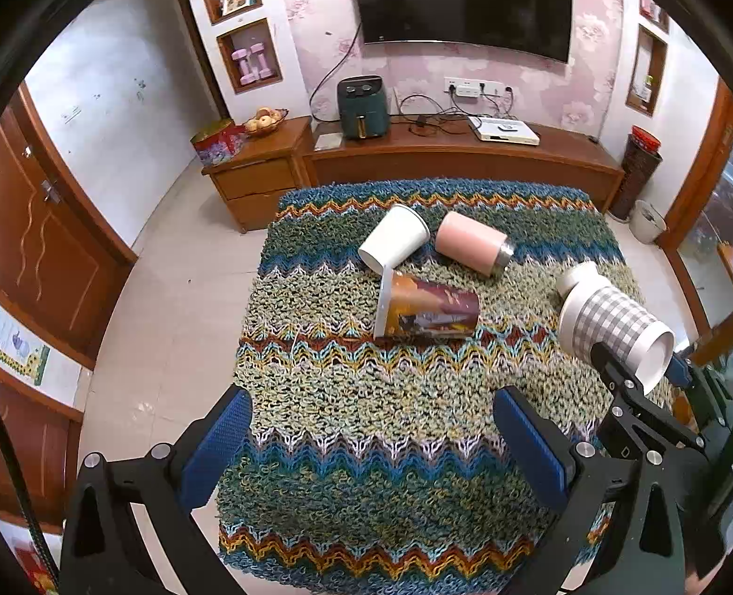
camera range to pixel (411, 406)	309 millimetres.
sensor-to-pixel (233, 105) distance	1182 millimetres.
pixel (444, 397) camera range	309 millimetres.
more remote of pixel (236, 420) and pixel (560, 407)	Pixel (560, 407).
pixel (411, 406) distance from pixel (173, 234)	2036 millimetres.
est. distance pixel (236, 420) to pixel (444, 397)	264 millimetres.
